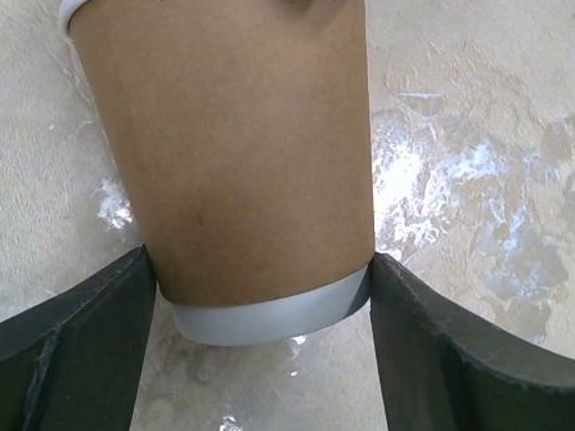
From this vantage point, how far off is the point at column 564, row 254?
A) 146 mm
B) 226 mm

B)

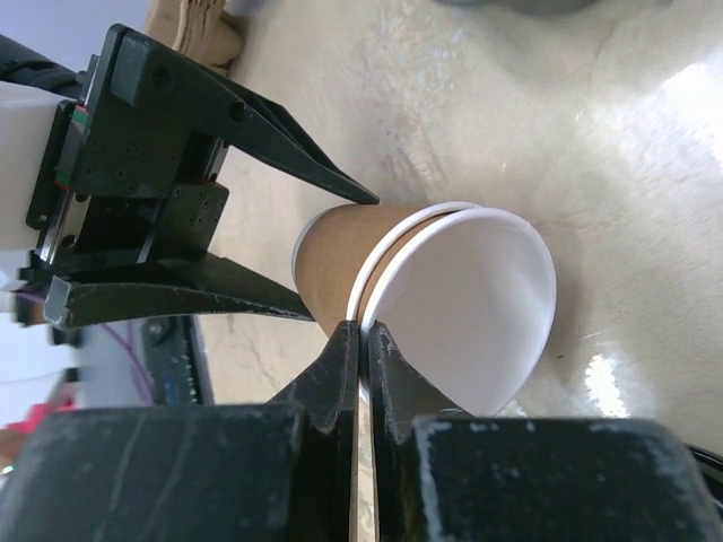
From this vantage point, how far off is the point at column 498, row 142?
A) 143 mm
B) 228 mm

B)

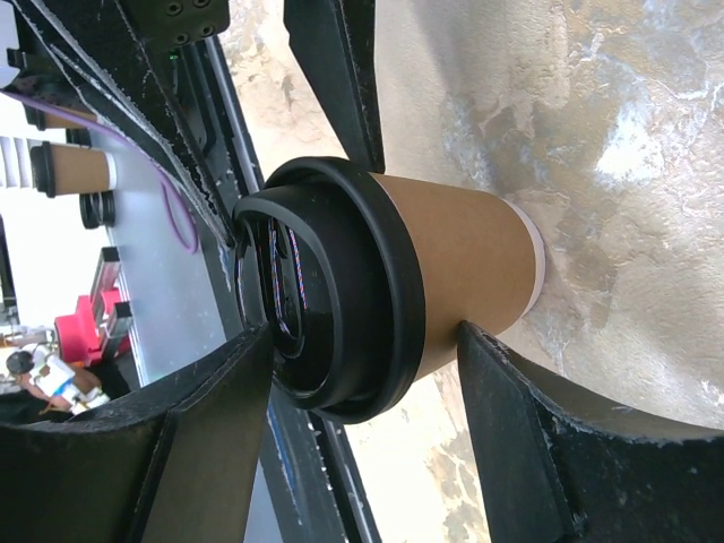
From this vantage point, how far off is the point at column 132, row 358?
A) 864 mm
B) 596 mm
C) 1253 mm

A)

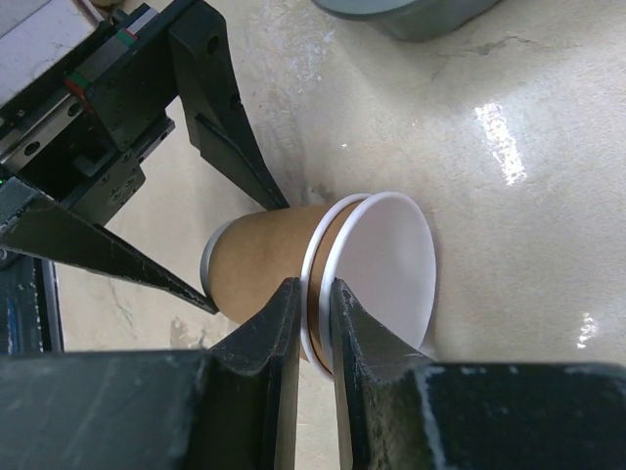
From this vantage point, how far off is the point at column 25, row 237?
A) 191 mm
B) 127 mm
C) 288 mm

B)

